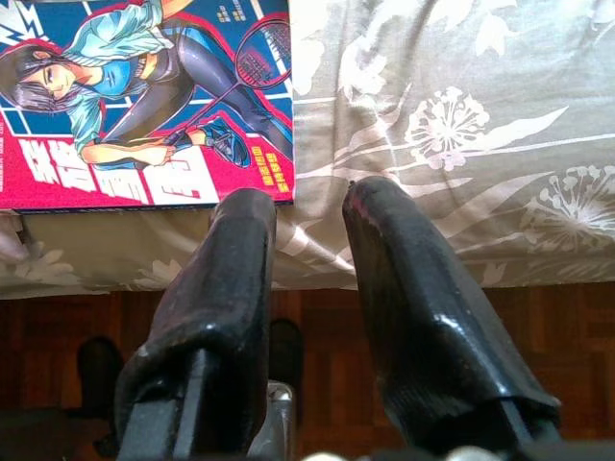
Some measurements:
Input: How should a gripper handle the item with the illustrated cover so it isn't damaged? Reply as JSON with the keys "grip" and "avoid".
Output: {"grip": "hold it gently but firmly by an edge, keeping the pages together", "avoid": "bending the cover or creasing the pages"}
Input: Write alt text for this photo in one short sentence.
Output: Two black gripper fingers point toward a floral-patterned cloth with a colourful illustrated book lying on it.
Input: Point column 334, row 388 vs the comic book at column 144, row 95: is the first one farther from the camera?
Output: Yep
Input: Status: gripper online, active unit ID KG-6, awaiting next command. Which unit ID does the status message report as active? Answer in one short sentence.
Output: The active unit ID is KG-6.
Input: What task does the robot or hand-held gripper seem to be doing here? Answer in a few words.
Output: Reaching for a comic book
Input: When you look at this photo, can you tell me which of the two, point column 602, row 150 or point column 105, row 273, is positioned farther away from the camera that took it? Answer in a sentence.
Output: The more distant is point column 105, row 273.
